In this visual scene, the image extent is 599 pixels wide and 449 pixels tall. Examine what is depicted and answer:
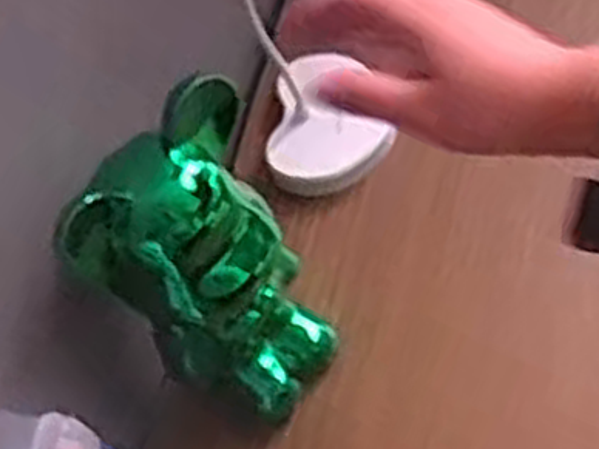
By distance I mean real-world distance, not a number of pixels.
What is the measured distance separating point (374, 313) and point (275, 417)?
5.30 inches

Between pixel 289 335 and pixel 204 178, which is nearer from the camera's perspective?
pixel 204 178

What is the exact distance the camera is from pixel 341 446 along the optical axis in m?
0.920

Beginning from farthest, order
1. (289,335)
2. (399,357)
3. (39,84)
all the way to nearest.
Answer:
(39,84)
(399,357)
(289,335)

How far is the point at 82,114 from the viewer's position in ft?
3.685

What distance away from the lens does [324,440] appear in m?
0.921

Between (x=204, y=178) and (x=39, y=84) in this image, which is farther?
(x=39, y=84)

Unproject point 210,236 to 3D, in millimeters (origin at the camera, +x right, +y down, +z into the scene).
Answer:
(-53, 8, 707)

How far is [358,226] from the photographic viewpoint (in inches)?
36.19

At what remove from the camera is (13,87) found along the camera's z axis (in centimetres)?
110.0

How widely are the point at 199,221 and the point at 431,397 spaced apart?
1.037 feet

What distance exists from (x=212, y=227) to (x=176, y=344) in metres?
0.129

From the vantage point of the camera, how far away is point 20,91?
1104 millimetres

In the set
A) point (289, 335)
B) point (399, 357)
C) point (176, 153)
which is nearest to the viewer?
point (176, 153)

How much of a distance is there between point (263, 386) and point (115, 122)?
15.24 inches

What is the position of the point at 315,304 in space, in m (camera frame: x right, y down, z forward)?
(0.013, 0.064, 0.936)

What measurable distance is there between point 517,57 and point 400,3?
0.216 feet

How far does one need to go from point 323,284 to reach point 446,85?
1.261 feet

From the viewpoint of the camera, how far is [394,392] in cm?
93.2

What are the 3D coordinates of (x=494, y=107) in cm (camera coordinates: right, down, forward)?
(9.4, -5.6, 56.4)

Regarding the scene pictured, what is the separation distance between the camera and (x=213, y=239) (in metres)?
0.708

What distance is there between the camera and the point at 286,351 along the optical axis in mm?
842

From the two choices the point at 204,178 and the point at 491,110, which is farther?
the point at 204,178
